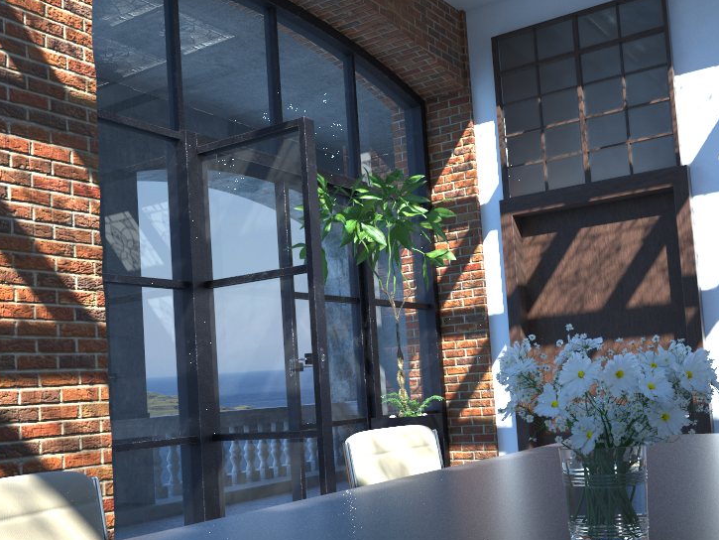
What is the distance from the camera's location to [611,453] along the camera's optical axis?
1.17m

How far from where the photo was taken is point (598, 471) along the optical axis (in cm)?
117

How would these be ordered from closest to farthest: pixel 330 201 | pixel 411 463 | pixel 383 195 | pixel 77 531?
1. pixel 77 531
2. pixel 411 463
3. pixel 330 201
4. pixel 383 195

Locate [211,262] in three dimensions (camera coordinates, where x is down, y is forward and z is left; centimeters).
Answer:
(-4, 487, 81)

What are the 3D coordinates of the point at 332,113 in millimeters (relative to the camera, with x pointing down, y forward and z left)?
(-1085, 6223, 185)

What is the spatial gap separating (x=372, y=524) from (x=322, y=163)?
4.67 metres

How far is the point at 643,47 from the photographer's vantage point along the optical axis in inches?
244

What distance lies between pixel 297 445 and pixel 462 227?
2973 mm

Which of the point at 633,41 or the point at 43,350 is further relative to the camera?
the point at 633,41

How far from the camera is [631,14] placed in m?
6.27

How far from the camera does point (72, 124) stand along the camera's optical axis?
377 cm

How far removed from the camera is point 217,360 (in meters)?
4.78

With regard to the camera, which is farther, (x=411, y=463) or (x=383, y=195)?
(x=383, y=195)

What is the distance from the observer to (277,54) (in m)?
5.73

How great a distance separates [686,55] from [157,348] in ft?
13.4

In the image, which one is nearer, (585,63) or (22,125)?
(22,125)

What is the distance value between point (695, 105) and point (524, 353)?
527cm

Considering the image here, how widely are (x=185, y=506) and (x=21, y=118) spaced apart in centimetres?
216

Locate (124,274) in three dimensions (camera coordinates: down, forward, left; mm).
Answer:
(25, 4494, 1188)

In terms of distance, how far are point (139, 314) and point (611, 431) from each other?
3.67m

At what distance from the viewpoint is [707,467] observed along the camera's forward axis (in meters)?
2.09

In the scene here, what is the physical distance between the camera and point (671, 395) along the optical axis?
1.12m

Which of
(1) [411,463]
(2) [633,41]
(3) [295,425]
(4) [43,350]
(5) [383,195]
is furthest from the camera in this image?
(2) [633,41]
